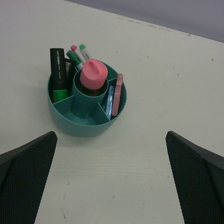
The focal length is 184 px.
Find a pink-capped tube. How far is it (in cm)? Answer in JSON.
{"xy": [93, 75], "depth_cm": 28.7}
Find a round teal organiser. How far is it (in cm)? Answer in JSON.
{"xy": [83, 126], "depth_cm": 30.9}
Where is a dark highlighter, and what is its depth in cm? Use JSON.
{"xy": [60, 68], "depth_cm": 32.5}
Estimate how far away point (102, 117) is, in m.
0.341
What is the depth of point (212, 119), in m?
0.529
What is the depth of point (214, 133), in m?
0.510
